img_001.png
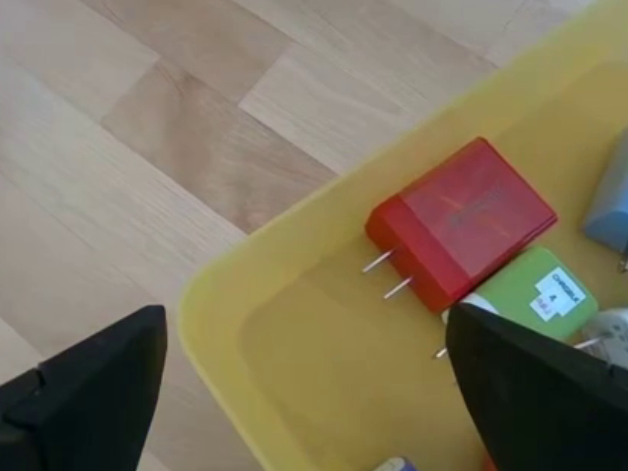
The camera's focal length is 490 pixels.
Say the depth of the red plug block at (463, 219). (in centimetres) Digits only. 19.0
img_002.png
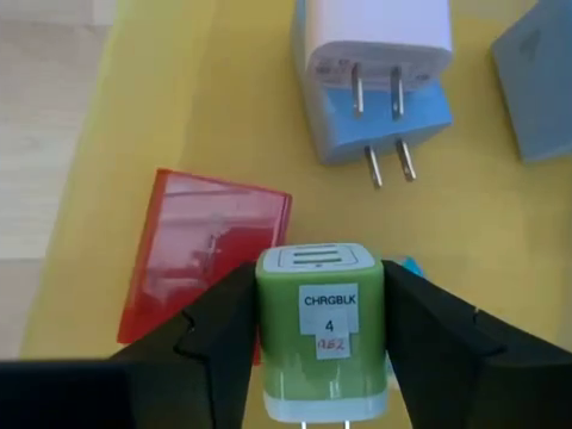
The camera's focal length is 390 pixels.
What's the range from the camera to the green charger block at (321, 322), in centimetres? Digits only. 8.7
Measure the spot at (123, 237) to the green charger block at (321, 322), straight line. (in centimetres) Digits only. 9.2
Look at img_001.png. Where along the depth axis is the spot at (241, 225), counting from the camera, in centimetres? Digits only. 21.6
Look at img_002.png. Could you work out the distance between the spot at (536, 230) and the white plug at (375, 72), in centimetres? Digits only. 10.6
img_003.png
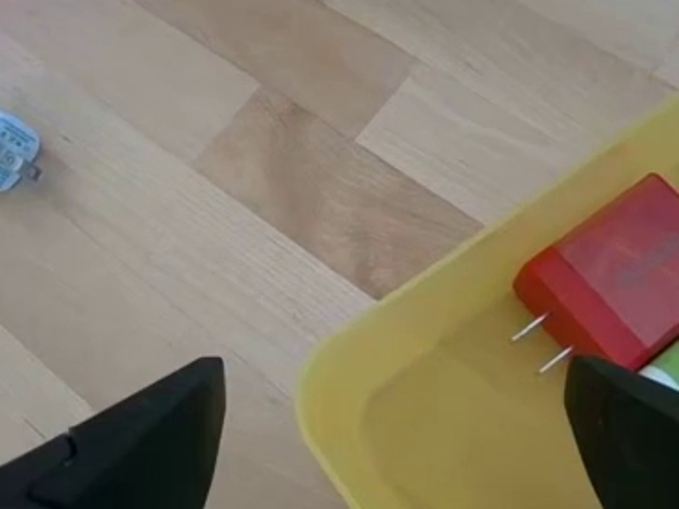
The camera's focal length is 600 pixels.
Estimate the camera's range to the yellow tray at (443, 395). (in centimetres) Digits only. 20.3
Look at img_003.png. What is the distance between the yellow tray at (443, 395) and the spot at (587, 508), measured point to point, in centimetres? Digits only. 5.8
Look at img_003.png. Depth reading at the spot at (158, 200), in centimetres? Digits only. 24.1
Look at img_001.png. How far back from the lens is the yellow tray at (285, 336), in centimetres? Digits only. 20.2
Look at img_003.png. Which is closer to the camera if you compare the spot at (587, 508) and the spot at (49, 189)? spot at (587, 508)
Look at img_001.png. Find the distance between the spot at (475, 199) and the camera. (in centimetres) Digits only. 19.3
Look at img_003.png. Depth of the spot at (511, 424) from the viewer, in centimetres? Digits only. 19.8
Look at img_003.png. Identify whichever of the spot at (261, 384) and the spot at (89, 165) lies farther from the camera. spot at (89, 165)
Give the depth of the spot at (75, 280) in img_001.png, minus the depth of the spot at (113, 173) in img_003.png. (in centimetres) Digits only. -4.4
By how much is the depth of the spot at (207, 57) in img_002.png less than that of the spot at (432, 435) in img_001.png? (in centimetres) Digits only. 3.8
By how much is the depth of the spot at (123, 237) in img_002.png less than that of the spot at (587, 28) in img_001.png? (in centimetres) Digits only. 11.2
